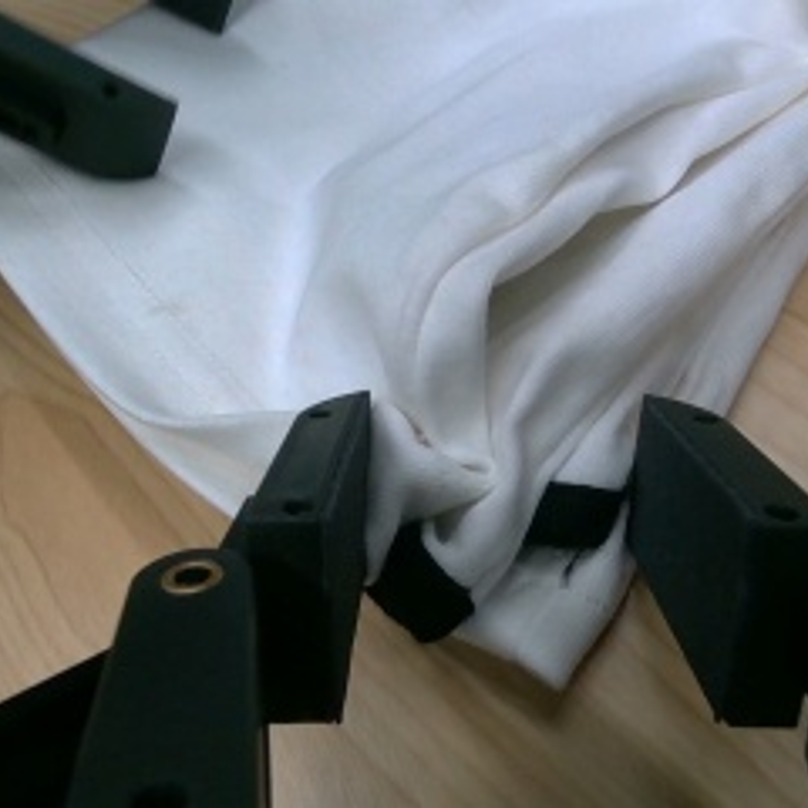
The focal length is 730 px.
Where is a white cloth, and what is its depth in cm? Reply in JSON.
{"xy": [479, 210], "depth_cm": 9.2}
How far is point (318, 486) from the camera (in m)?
0.07
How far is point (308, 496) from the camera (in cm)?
7.3
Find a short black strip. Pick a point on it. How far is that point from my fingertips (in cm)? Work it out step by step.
Where the fingertips would meet: pixel (494, 445), depth ≈ 11.2 cm
Short black strip: pixel (415, 594), depth ≈ 8.8 cm
Ahead = object depth − fingertip depth = 8.8 − 11.2 = -2.4 cm
Right of the fingertips ≈ -1.1 cm
Down from the fingertips ≈ 1.6 cm
Straight-line distance = √(ahead² + right² + down²) = √((-2.4)² + (-1.1)² + 1.6²) = 3.1 cm
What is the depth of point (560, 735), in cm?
9.9
